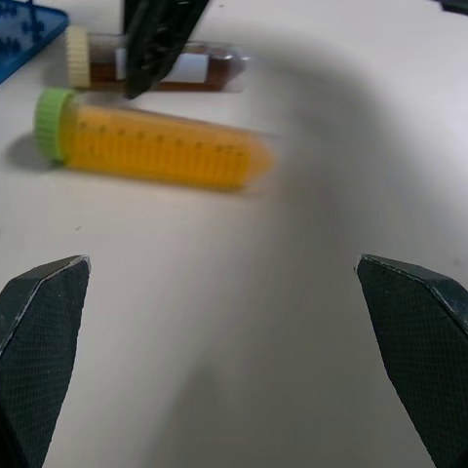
I'm curious how long the yellow tube at (122, 141) is.
A: 6 inches
B: 4 inches
Answer: B
Tell me the distance from the viewpoint to the yellow tube at (122, 141).
A: 7 inches
B: 14 inches
Answer: A
